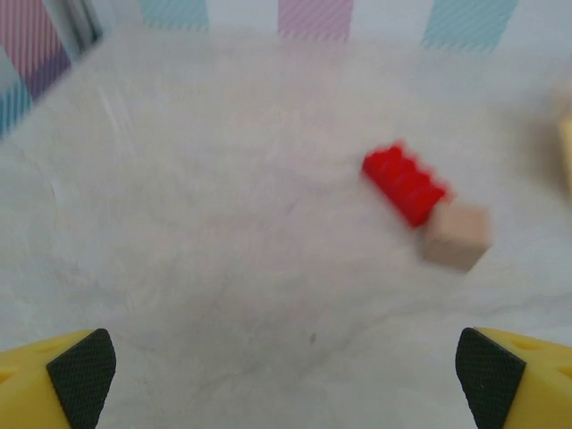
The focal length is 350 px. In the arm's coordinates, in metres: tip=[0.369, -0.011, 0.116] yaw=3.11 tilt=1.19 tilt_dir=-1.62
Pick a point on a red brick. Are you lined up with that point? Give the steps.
Red brick: at (404, 183)
Where the gripper would land if it went straight down: (275, 428)
Gap right in the picture ≈ 0.088 m
Gap up in the picture ≈ 0.142 m
Picture right, in the arm's axes = (cos(yaw), sin(yaw)) = (cos(3.11), sin(3.11)) = (-1.000, 0.032)
Picture up, in the arm's axes = (-sin(yaw), cos(yaw)) = (-0.032, -1.000)
Move = gap right × picture right + gap up × picture up = 0.088 × (-1.000, 0.032) + 0.142 × (-0.032, -1.000) = (-0.093, -0.139) m
Goal = tip + move = (0.369, -0.011) + (-0.093, -0.139) = (0.276, -0.150) m
Length of the move = √((-0.093)² + (-0.139)²) = 0.167 m
Lined up (within 0.02 m)? 0.167 ≥ 0.02, so no
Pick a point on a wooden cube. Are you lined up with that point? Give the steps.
Wooden cube: at (456, 237)
Where the gripper would land if it went straight down: (275, 428)
Gap right in the picture ≈ 0.104 m
Gap up in the picture ≈ 0.090 m
Picture right, in the arm's axes = (cos(yaw), sin(yaw)) = (cos(3.11), sin(3.11)) = (-1.000, 0.032)
Picture up, in the arm's axes = (-sin(yaw), cos(yaw)) = (-0.032, -1.000)
Move = gap right × picture right + gap up × picture up = 0.104 × (-1.000, 0.032) + 0.090 × (-0.032, -1.000) = (-0.107, -0.087) m
Goal = tip + move = (0.369, -0.011) + (-0.107, -0.087) = (0.262, -0.098) m
Length of the move = √((-0.107)² + (-0.087)²) = 0.138 m
Lined up (within 0.02 m)? 0.138 ≥ 0.02, so no
